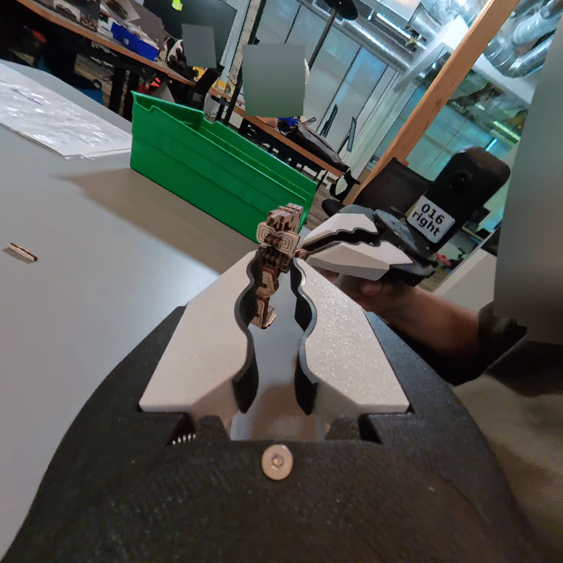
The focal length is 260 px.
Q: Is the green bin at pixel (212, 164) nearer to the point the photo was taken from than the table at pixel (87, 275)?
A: no
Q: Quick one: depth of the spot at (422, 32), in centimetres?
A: 390.2 centimetres
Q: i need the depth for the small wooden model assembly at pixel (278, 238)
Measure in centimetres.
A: 13.9 centimetres
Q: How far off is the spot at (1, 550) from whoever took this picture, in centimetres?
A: 10.1 centimetres
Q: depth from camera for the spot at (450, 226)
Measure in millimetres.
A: 237 millimetres
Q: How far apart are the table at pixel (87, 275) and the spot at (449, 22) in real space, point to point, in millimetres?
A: 4990 millimetres
